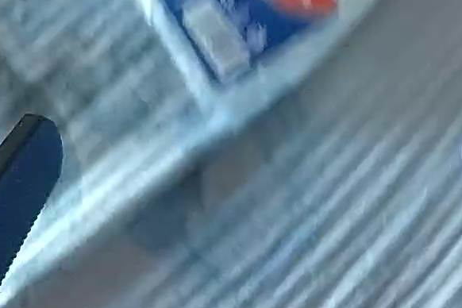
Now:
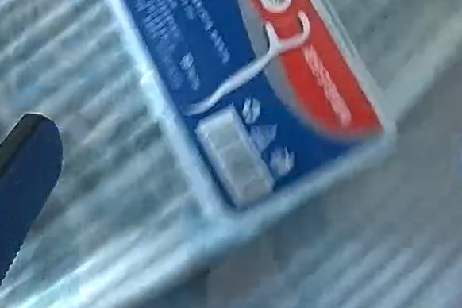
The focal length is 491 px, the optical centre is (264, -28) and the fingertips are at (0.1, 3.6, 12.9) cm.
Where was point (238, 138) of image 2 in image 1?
[219, 24]
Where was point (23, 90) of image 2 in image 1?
[26, 24]
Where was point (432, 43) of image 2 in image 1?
out of view
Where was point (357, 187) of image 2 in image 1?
[329, 82]
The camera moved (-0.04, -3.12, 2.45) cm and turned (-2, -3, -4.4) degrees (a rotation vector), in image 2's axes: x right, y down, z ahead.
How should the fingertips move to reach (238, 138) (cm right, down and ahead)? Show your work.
Match in image 1: (219, 24)
Lens distortion: small
With the camera's turn undone = (219, 24) rotated by (2, 3, 4.4) degrees = (242, 4)
Parallax in y = 4 - 138 = -134 px
Pixels from centre = 4 - (-28) = 32 px
Depth = (focal length * move down - pixels from centre * move ahead) / parallax = (491 * (-3.12) - 32 * 2.45) / (-134) = (-1531.92 - 78.4) / (-134) = -1610.32 / (-134) = 12.0 cm
Right of the camera ~ -0.7 cm
Down from the camera ~ 4.2 cm
Offset = (right, down, depth) - fingertips = (-0.7, 4.2, 12.0) - (0.1, 3.6, 12.9) = (-0.8, 0.6, -0.9) cm
Is that point where the fingertips would close? yes
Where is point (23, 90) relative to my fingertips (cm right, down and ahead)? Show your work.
Match in image 1: (26, 24)
Lens distortion: too large to triangulate
Estimated depth ~ 13.9 cm
Right of the camera ~ -7.7 cm
Down from the camera ~ 3.7 cm
Offset = (right, down, depth) - fingertips = (-7.7, 3.7, 13.9) - (0.1, 3.6, 12.9) = (-7.8, 0.1, 1.0) cm
Is that point where the fingertips would close? no
